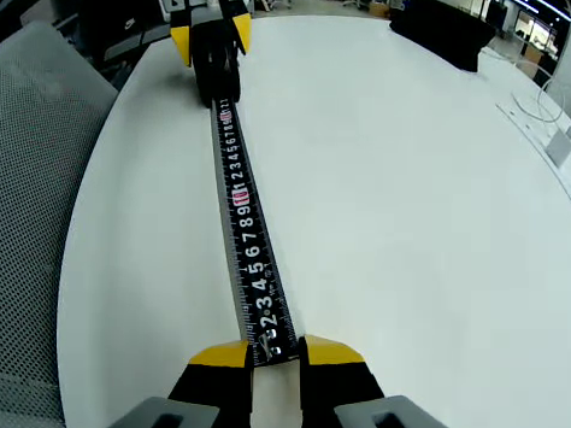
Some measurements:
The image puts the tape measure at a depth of 121 millimetres.
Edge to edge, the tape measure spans 25 millimetres.
